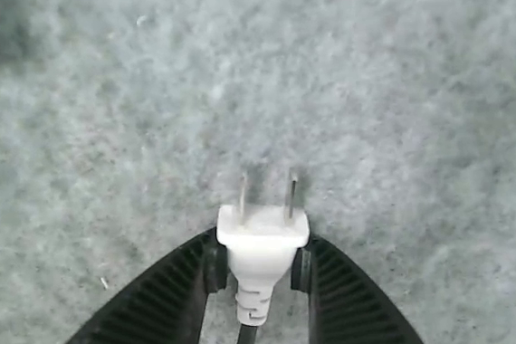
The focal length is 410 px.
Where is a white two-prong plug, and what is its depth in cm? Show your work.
Position in the image: (262, 235)
Edge pixels: (228, 256), (308, 236)
Size in pixels = √((308 − 228)² + (256 − 236)²) = 82 px
Physical size ≈ 2.2 cm
Distance from the camera = focal length × physical size ÷ size in pixels = 410 × 2.2 ÷ 82 = 11.0 cm
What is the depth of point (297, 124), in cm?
10.7
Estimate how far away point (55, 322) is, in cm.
13.4
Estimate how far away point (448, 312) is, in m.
0.139
